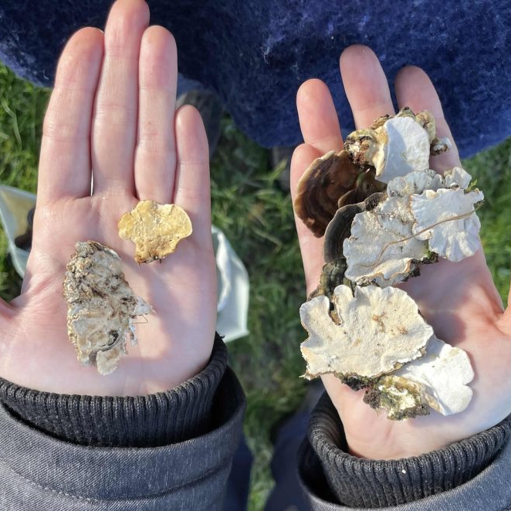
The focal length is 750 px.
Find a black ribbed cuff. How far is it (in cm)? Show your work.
Position in the image: (123, 410)
Edge pixels: (14, 412), (210, 405)
Size in pixels = sqrt((210 - 14)^2 + (412 - 405)^2) = 196 px
True size: about 7.5 cm
Distance = focal length * true size / size in pixels = 750 * 7.5 / 196 = 28.7 cm
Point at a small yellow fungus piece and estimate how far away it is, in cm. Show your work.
Position in the image: (154, 229)
Edge pixels: (120, 236), (191, 222)
Size in pixels = sqrt((191 - 120)^2 + (236 - 222)^2) = 72 px
True size: about 2.8 cm
Distance = focal length * true size / size in pixels = 750 * 2.8 / 72 = 29.2 cm
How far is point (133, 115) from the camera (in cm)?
30.0
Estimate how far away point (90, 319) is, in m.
0.28
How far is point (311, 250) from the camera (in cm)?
30.8
